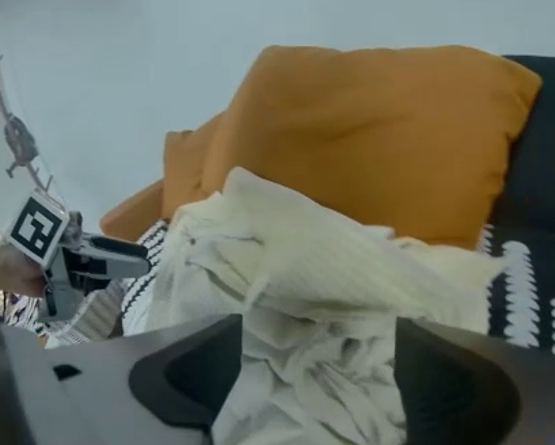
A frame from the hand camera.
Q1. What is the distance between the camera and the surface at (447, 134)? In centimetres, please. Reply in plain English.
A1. The surface at (447, 134) sits 13.4 centimetres from the camera.

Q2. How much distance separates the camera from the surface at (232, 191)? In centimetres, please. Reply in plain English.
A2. Looking through the camera, the surface at (232, 191) is about 27.9 centimetres away.

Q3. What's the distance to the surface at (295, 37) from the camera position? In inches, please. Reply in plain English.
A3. The depth of the surface at (295, 37) is 15.8 inches.

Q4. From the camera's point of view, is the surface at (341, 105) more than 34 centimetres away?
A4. Nope.

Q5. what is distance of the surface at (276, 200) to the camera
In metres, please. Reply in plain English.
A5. Seen from the camera, the surface at (276, 200) lies at a depth of 0.221 metres.

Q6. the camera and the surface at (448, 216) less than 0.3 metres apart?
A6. Yep.

